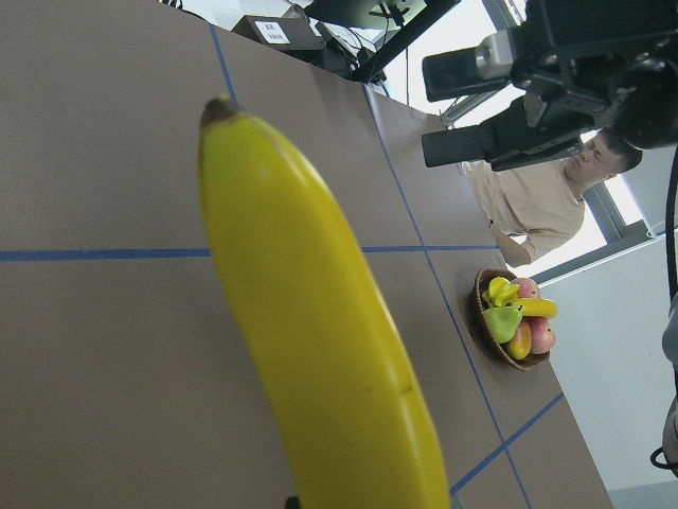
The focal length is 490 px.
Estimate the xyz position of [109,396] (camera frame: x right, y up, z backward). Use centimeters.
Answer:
(-20.5, -12.5, -44.0)

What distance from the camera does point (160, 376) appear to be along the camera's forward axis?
48.1 centimetres

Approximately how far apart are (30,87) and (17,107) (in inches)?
1.29

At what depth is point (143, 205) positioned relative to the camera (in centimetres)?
55.0

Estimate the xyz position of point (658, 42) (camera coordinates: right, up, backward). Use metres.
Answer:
(0.145, 0.097, -0.221)

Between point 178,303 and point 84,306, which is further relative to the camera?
point 178,303

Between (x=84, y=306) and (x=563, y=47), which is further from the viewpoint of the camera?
(x=84, y=306)

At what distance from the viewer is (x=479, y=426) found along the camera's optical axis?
2.857 feet

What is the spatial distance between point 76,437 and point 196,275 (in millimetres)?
209

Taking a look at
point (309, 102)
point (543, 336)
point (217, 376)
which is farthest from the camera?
point (543, 336)

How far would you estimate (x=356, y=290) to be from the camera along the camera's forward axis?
0.389 feet

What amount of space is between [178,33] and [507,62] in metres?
0.628

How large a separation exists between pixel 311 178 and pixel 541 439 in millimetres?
1081

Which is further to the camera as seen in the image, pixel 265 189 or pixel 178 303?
pixel 178 303

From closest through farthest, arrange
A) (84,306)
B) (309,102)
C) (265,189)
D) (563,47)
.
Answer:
(265,189) → (563,47) → (84,306) → (309,102)

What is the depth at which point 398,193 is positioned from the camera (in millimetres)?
1016

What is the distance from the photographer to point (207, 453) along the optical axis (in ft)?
1.589

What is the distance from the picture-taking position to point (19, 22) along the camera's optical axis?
528mm

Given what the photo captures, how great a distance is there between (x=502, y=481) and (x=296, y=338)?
87.7cm

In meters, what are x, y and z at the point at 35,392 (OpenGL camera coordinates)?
(-0.247, -0.111, -0.399)

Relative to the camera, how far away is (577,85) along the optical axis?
23.5 cm

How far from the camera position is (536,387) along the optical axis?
111.7 centimetres

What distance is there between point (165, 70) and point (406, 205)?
21.11 inches
